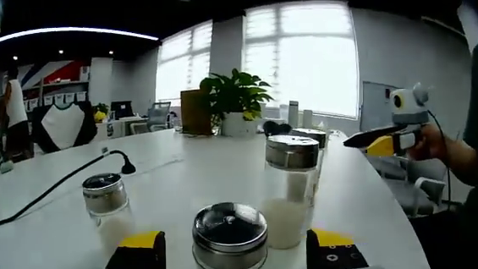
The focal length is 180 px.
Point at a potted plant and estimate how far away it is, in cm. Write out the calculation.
Pixel: (234, 96)
Opposite edges: (210, 109), (268, 95)
Size in the image = sqrt((268 - 210)^2 + (109 - 95)^2) = 60 px
True size: about 31.2 cm
Distance = focal length * true size / size in the image = 180 * 31.2 / 60 = 93.6 cm
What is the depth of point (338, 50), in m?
1.790
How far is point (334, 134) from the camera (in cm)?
129.2
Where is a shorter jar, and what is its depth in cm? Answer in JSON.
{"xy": [105, 194], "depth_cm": 11.3}
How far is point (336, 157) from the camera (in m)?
0.583
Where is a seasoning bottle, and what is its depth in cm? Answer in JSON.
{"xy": [291, 154], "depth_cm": 14.7}
